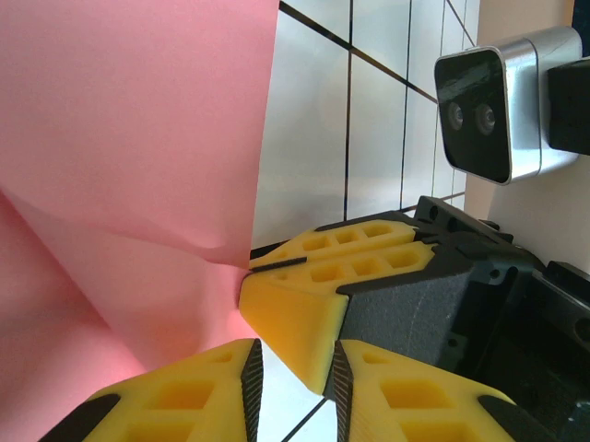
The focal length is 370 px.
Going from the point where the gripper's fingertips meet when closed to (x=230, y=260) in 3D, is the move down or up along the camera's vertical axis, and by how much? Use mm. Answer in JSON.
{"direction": "up", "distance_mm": 20}

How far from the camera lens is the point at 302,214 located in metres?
0.17

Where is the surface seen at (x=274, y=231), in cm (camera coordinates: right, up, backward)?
(-0.8, -0.4, -15.8)

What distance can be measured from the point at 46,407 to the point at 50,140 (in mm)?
65

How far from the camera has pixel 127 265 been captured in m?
0.10

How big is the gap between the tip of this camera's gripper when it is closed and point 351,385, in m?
0.03

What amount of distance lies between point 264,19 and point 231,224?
80 millimetres

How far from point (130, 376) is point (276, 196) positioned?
0.281 ft

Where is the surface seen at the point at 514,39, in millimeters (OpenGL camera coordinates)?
(63, 52, -102)

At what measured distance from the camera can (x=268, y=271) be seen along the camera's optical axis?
125 millimetres

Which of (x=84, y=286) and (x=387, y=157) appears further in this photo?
(x=387, y=157)

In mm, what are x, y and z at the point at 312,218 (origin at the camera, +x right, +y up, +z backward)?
(9, 2, -183)

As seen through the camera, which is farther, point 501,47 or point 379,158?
point 379,158

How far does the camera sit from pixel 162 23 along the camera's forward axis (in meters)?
0.10

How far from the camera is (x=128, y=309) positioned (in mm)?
104

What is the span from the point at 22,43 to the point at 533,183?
153mm

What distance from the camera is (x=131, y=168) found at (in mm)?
101

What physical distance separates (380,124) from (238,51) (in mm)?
139

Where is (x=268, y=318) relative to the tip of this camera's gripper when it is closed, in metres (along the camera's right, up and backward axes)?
(-0.009, 0.004, -0.023)

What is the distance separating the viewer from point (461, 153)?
13.2 centimetres

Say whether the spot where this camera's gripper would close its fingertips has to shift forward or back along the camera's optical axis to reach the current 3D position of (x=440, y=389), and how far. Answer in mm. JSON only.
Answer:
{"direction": "back", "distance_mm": 28}

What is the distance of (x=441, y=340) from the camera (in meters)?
0.11

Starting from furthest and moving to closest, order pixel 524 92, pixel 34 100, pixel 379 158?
pixel 379 158 → pixel 524 92 → pixel 34 100

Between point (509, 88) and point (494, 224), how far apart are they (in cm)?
6.4

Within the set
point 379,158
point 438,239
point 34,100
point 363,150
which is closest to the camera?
point 34,100

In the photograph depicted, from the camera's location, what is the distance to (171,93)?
109mm

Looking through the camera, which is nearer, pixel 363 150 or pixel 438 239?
pixel 438 239
